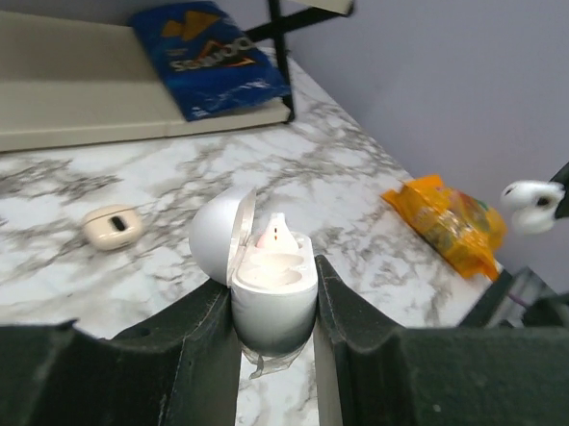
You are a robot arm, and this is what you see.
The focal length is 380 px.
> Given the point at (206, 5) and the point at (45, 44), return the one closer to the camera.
the point at (45, 44)
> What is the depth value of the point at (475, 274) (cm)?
around 63.5 cm
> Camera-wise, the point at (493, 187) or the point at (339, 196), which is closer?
the point at (339, 196)
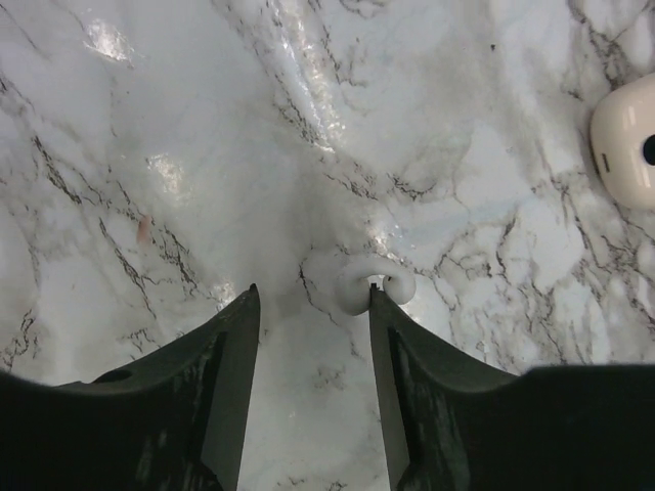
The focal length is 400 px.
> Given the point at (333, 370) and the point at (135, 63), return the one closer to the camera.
the point at (135, 63)
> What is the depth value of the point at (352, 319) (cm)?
around 18.4 cm
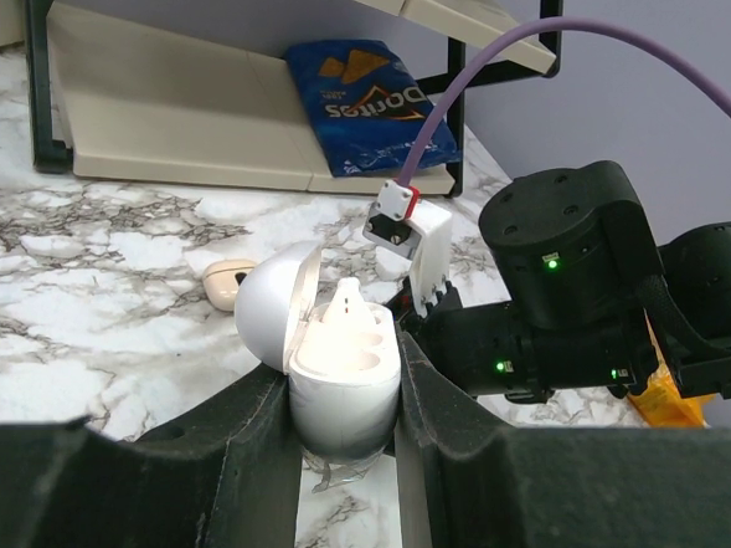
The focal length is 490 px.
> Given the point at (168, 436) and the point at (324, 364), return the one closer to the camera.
the point at (168, 436)
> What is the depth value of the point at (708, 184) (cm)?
around 68.0 cm
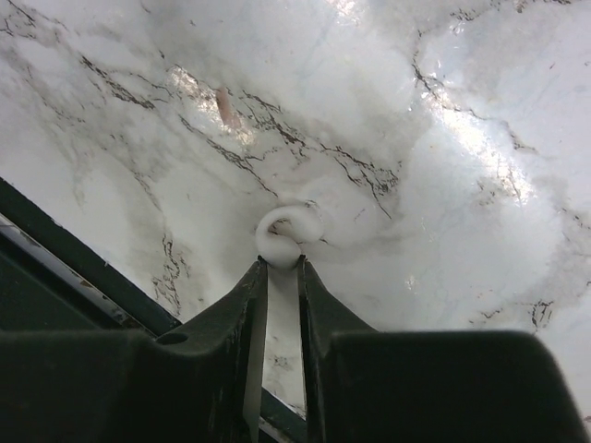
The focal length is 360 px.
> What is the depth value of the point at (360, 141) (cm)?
around 13.5 cm
